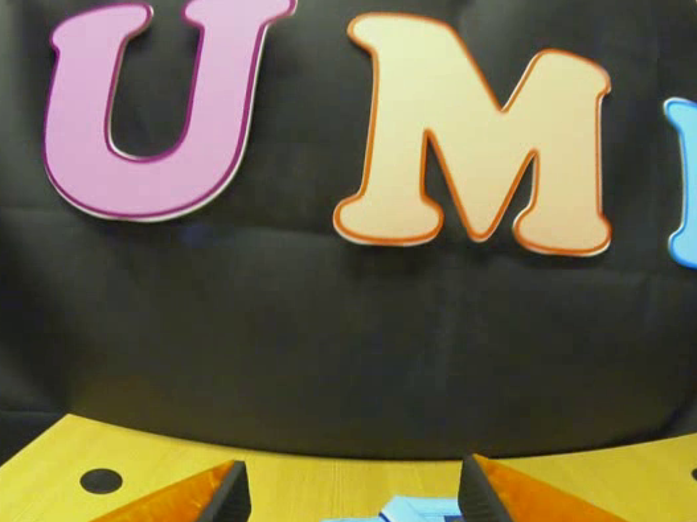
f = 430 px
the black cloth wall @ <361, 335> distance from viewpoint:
44.6 centimeters.
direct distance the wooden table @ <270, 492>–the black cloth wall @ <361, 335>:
23.1 centimeters.
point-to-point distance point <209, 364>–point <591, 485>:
51.8 centimeters.
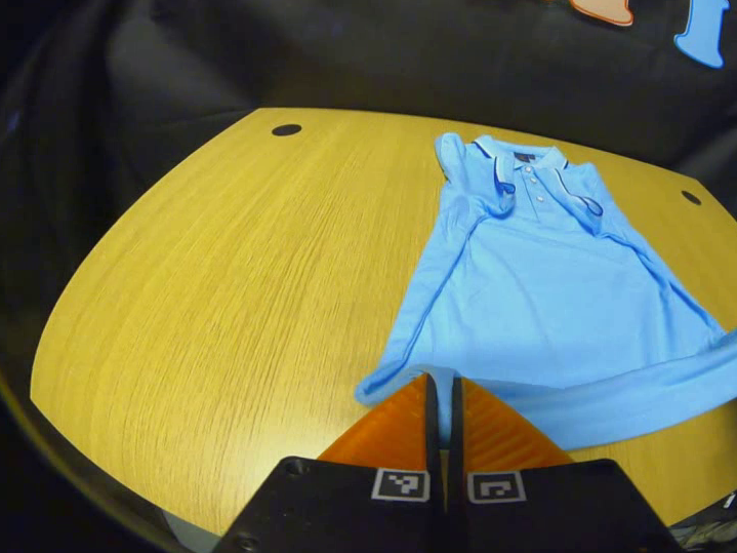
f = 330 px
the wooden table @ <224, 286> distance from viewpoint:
29.2 centimeters.
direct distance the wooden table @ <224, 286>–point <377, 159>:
29.3 centimeters.
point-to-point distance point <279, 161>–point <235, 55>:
34.1 centimeters.
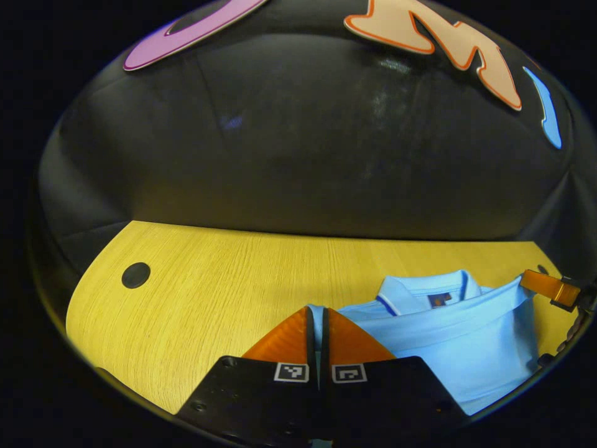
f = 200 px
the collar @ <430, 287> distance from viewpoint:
20.1 centimeters.
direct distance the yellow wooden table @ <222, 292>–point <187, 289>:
4.7 centimeters.
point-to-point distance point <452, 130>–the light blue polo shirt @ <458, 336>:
27.6 centimeters.
